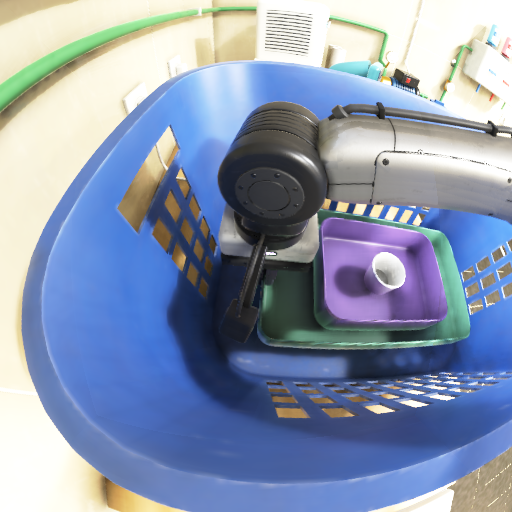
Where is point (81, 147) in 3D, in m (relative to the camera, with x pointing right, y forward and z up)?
(-0.223, 0.221, 0.139)

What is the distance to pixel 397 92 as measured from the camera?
8.69 inches

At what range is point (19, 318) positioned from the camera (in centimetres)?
14.0

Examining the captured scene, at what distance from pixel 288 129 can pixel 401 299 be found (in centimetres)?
30.9

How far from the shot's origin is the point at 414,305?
1.000 ft

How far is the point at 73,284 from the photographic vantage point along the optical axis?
0.099 m

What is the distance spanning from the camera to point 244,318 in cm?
17.1

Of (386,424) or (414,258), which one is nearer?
(386,424)

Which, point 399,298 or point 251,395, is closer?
point 251,395

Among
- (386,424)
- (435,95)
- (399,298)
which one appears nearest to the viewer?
(386,424)

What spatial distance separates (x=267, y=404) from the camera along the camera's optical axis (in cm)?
14.9

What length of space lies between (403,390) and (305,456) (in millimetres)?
190

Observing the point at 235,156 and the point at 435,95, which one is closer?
the point at 235,156

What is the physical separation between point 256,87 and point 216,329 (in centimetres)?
34.0

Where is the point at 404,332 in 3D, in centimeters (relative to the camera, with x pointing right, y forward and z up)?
(21.9, 28.8, -11.3)

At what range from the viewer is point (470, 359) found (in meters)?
0.251

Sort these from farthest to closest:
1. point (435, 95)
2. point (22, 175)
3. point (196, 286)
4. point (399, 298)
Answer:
point (435, 95)
point (399, 298)
point (196, 286)
point (22, 175)

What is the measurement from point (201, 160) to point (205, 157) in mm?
10

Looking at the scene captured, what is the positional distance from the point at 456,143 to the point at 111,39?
37.8 cm

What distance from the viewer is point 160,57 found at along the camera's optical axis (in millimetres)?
364

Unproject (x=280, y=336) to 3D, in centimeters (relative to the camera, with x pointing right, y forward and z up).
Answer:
(3.1, 28.5, -10.2)

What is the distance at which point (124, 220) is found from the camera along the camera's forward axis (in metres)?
0.147

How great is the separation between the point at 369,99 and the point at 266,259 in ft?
0.833
